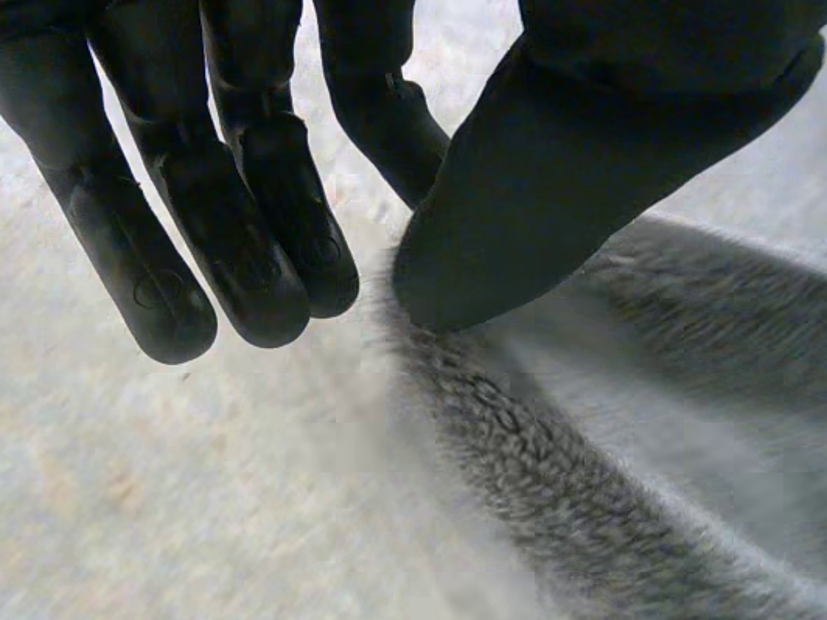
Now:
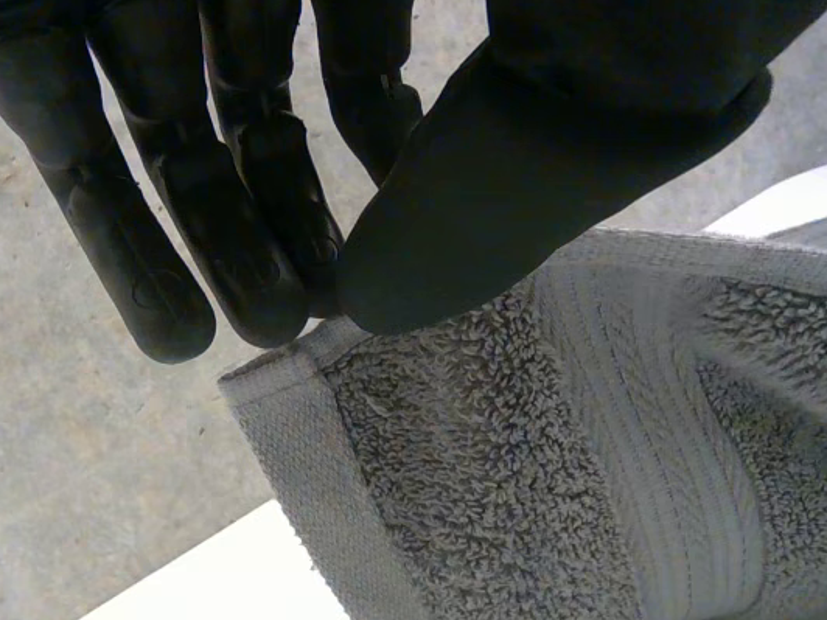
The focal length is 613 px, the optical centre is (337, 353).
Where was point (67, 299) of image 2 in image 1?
[170, 603]
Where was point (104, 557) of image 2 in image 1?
out of view
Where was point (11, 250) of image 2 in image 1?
[123, 561]
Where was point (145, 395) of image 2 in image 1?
out of view
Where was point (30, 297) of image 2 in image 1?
[137, 604]
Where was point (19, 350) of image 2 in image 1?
out of view
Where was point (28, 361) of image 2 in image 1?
out of view
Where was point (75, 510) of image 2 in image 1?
out of view
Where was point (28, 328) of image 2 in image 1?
out of view
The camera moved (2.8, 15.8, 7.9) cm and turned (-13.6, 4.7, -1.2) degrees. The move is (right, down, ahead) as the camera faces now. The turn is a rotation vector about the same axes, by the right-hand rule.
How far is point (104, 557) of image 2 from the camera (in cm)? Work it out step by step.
Match in image 1: out of view, so can't triangulate
Depth ≈ 60.5 cm
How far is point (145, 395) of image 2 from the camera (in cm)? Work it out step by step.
Match in image 1: out of view, so can't triangulate
Depth ≈ 61.3 cm
